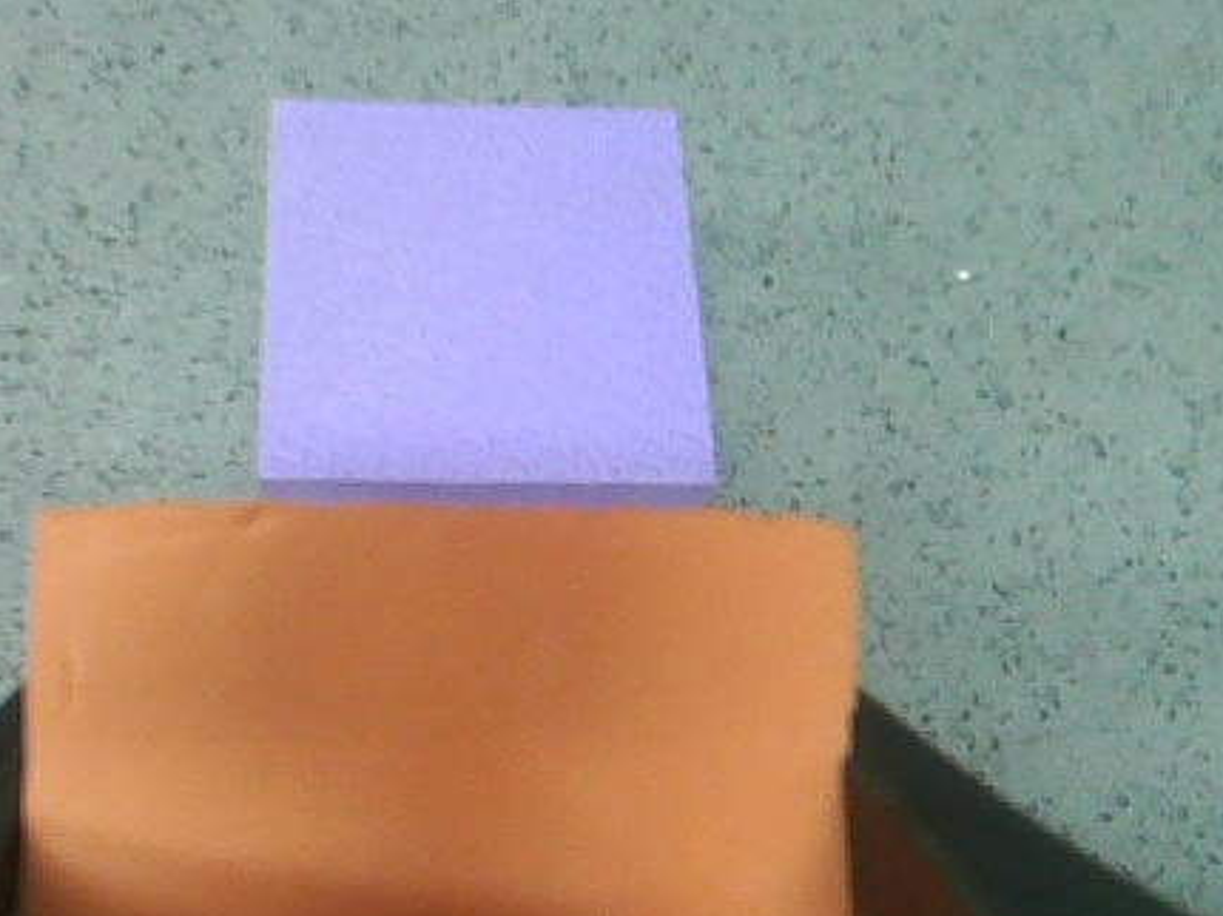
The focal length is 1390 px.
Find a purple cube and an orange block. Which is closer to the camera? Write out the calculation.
Purple cube: at (482, 311), depth ≈ 19.0 cm
Orange block: at (439, 817), depth ≈ 9.3 cm
Depths: 9.3 < 19.0
Closer: orange block
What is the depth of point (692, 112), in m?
0.280
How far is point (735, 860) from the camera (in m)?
0.095
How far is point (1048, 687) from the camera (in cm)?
23.4
